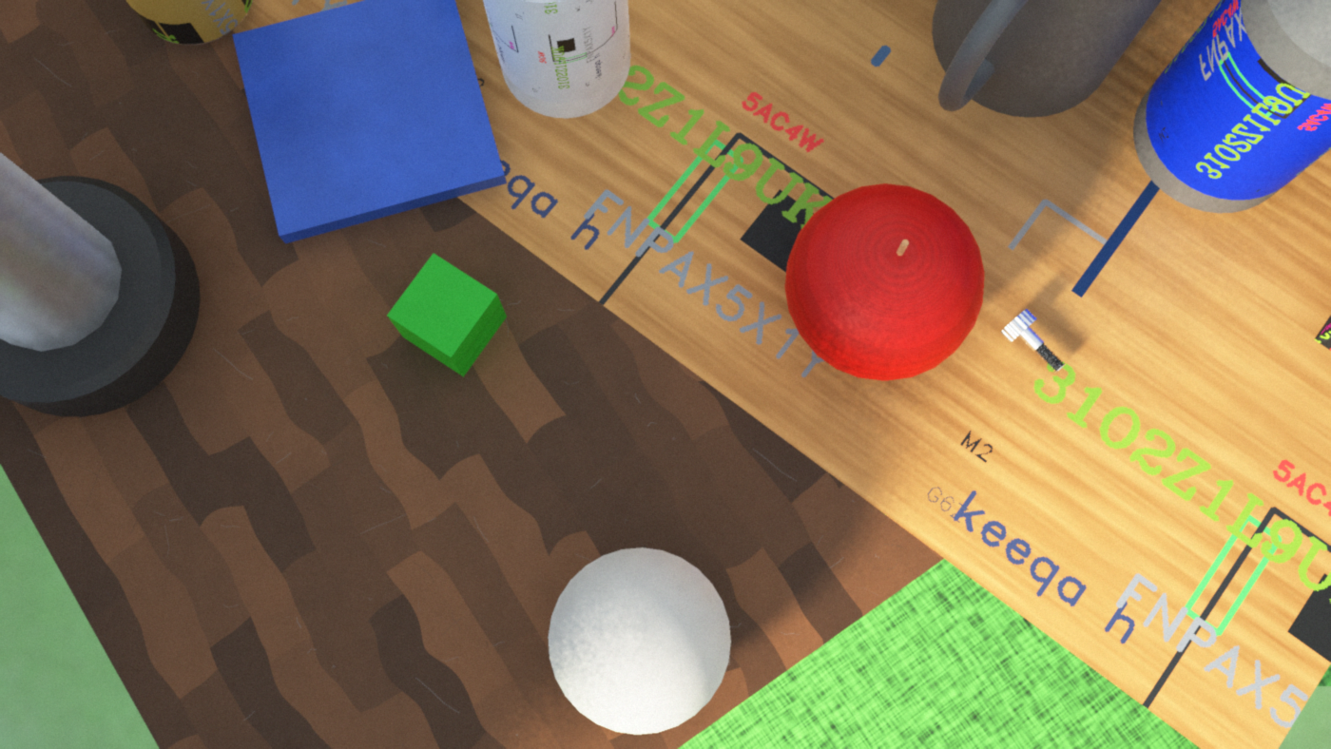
Q1. Depth check: which is nearer the camera, the surface at (726, 720) or the surface at (817, 201)?
A1. The surface at (817, 201)

Q2. The bolt seen at (1031, 337): more than 40 cm from the lens or not? (yes/no)
A2. Yes

Q3. Please report the distance between the lens and the block seen at (448, 315).
A3. Around 48.8 cm

Q4. What distance is the surface at (393, 156) from the camera at?
A4. Around 52.8 cm

Q5. In the actual world, the surface at (268, 494) is how far from the bolt seen at (1031, 337)?
A5. Around 31.7 cm

Q6. Report the depth value at the tile seen at (366, 113).
A6. Around 53.3 cm

